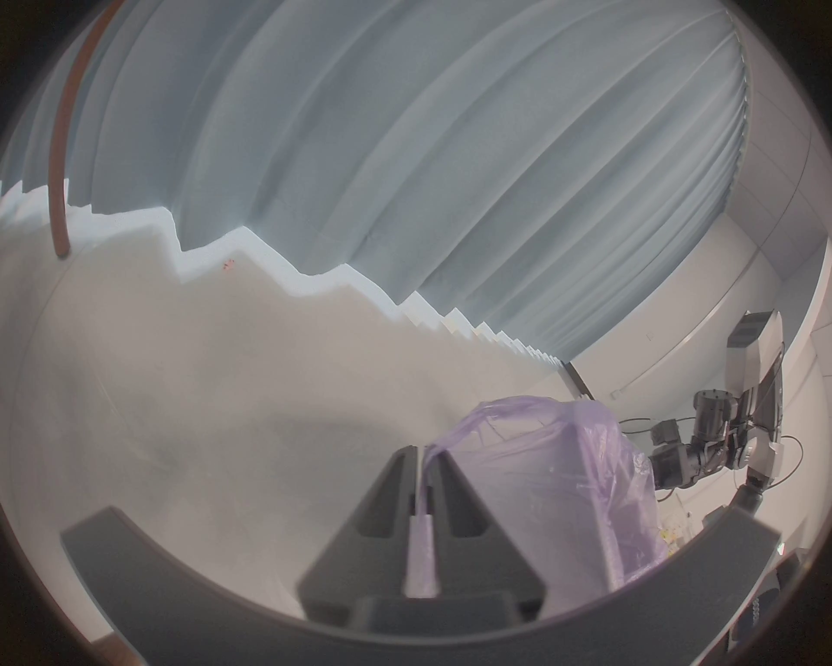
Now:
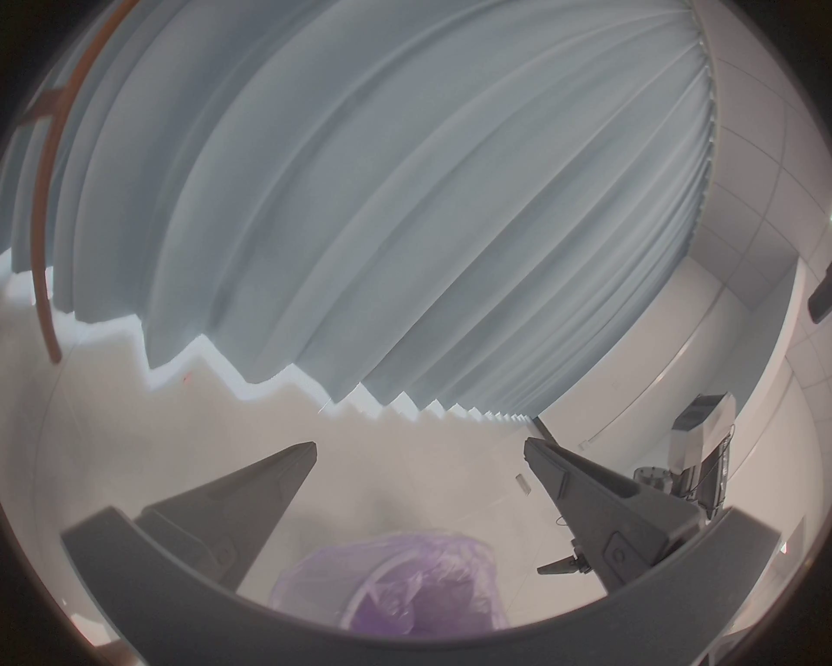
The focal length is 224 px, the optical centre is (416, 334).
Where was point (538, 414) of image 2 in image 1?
[571, 359]
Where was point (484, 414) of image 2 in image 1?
[526, 347]
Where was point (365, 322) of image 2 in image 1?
[435, 207]
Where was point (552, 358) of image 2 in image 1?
[597, 292]
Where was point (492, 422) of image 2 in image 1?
[532, 359]
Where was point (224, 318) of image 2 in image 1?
[275, 199]
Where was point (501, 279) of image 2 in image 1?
[570, 178]
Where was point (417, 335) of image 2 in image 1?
[482, 234]
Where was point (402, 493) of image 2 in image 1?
[470, 408]
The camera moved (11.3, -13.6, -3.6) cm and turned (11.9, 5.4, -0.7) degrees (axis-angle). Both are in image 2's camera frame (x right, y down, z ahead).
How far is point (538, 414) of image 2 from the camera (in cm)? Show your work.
Match in image 1: (571, 359)
Lens distortion: too large to triangulate
Depth by eye ~ 230.0 cm
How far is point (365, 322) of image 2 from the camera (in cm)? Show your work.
Match in image 1: (435, 207)
Lens distortion: too large to triangulate
Depth by eye ~ 48.7 cm
